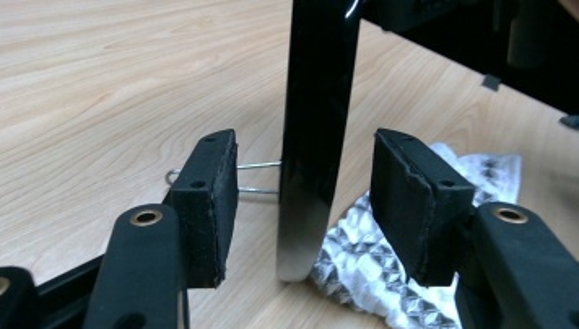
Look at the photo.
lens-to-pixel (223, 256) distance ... 9 cm
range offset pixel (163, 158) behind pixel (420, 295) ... 5 cm
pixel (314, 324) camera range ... 17 cm
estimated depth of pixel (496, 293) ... 6 cm
